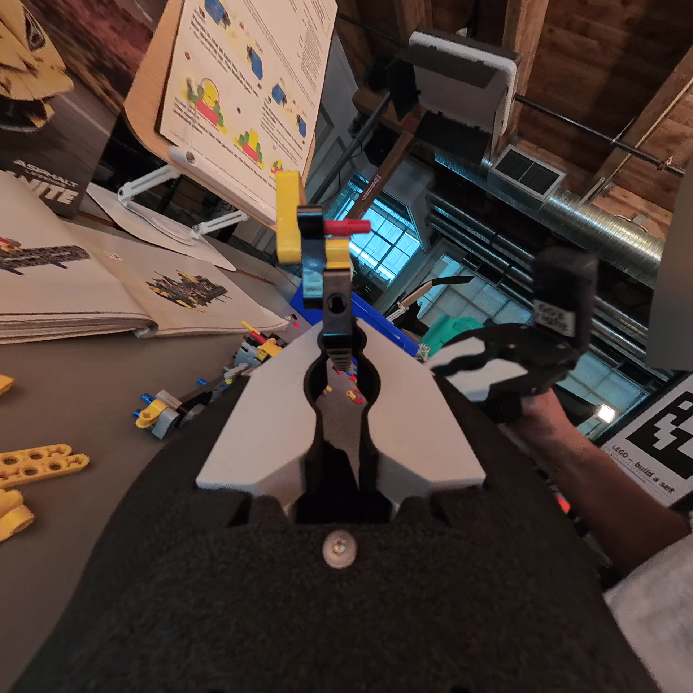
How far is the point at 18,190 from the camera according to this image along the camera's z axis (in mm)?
253

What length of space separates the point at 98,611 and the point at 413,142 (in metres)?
5.419

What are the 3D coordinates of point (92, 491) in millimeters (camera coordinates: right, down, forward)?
(-121, 69, 138)

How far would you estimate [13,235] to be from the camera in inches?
8.57

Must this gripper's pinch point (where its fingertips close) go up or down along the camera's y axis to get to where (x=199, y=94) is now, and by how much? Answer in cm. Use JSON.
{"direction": "up", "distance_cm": 31.6}

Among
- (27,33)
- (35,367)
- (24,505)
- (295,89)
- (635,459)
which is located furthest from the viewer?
(635,459)

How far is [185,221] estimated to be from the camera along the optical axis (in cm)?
330.6

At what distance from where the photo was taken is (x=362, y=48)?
4120 millimetres

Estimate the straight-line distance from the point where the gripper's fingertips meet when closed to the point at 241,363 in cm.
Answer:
15.1

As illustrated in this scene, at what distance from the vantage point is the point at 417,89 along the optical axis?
819 mm

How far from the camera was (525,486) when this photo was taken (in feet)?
0.208

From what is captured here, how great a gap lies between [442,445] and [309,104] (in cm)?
70.5

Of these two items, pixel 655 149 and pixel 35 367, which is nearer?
pixel 35 367

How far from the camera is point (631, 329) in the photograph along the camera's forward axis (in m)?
4.616

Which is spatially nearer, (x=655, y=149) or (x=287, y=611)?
(x=287, y=611)

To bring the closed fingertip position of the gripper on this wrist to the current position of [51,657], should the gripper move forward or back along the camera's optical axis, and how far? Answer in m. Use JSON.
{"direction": "back", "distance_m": 0.111}

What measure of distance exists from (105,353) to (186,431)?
0.624 feet

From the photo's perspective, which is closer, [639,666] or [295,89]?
[639,666]

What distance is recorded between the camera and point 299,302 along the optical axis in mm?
661

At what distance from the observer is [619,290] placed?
14.697 ft

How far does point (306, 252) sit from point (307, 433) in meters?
0.056

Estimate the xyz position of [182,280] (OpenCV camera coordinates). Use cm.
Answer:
(-21.9, -8.8, 38.8)

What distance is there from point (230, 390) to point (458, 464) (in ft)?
0.218

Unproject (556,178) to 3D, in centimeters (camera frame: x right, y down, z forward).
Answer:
(217.2, -173.9, 300.9)

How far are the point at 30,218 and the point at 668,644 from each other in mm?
576

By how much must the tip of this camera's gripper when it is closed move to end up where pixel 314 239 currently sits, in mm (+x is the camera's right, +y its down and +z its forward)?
(-11, -20, -58)

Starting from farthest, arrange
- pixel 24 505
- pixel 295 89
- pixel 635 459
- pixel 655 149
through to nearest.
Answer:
pixel 655 149 → pixel 635 459 → pixel 295 89 → pixel 24 505
